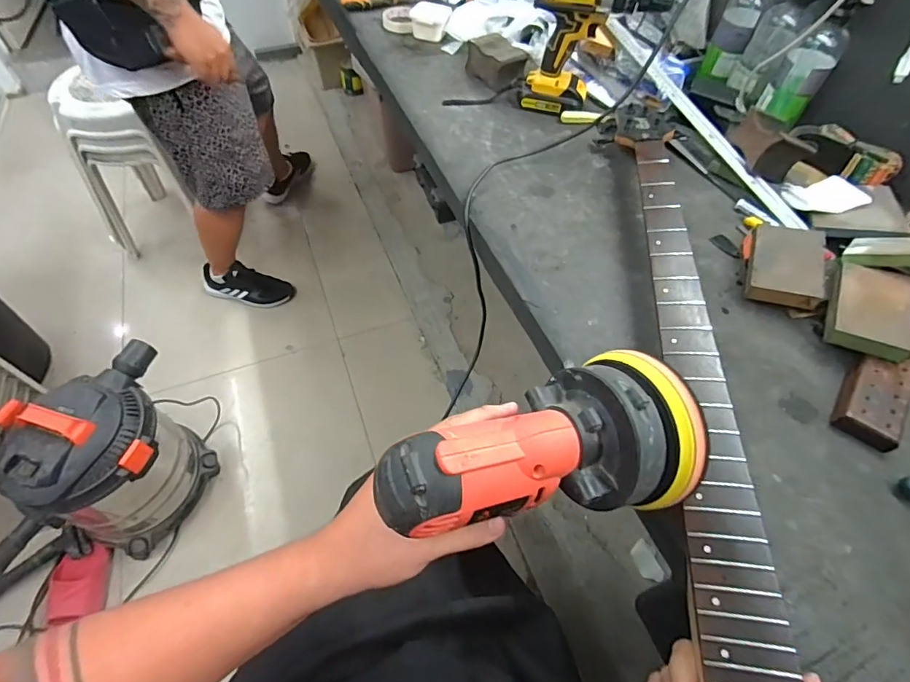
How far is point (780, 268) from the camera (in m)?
0.538
